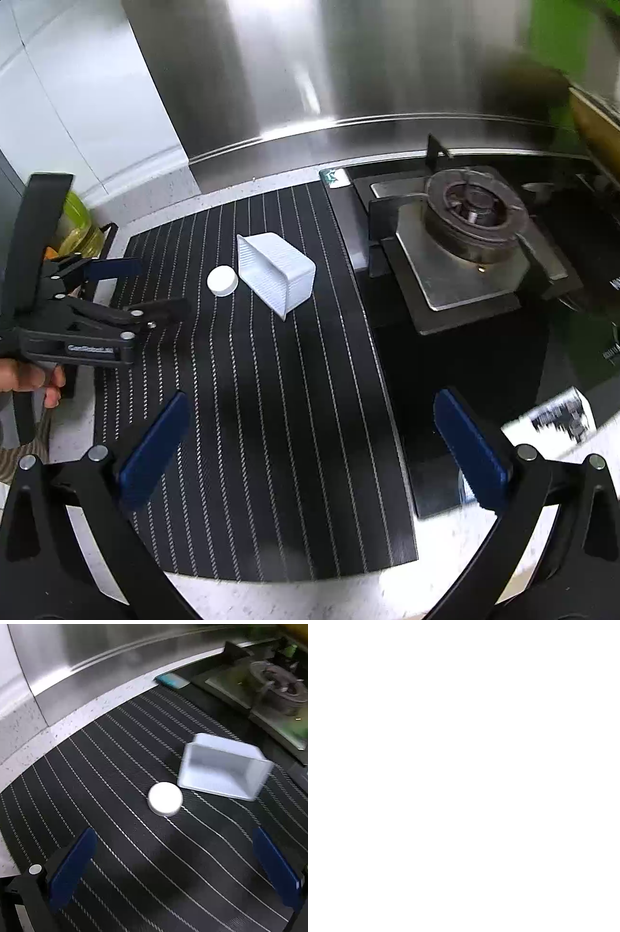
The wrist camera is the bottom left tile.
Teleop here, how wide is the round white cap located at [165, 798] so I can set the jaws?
1.3 inches
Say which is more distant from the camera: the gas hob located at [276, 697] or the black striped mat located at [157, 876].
The gas hob
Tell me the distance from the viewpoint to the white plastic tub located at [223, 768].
7.4 inches
